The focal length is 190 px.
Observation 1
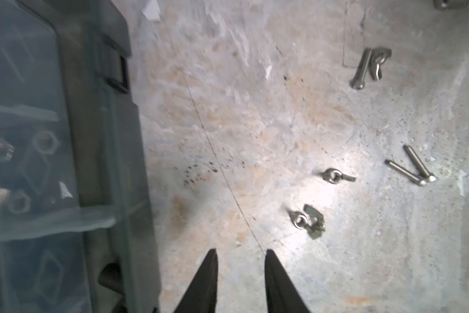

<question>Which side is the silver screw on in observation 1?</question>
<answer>Right.</answer>
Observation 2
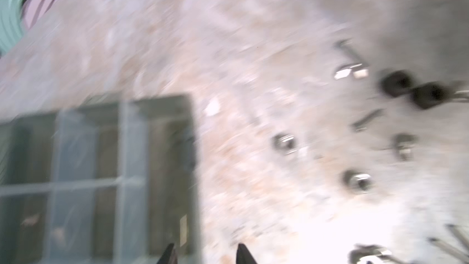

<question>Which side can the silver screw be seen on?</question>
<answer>Right.</answer>
